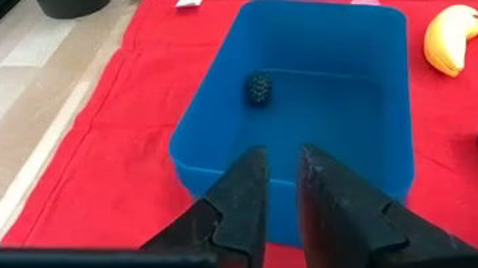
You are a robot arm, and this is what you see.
Q: The dark berry at [257, 89] closer than 110 mm to the fingertips?
[A] No
[B] Yes
A: A
